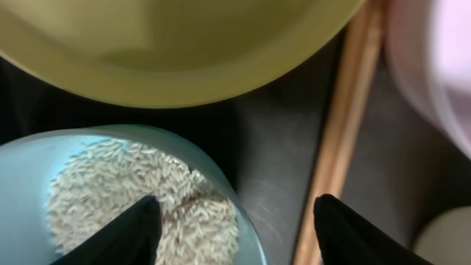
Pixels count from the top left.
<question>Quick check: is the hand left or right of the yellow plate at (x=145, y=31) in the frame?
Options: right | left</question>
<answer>right</answer>
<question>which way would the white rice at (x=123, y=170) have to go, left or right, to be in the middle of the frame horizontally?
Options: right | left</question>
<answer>right</answer>
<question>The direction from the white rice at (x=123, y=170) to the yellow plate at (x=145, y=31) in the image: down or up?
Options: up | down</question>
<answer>up</answer>
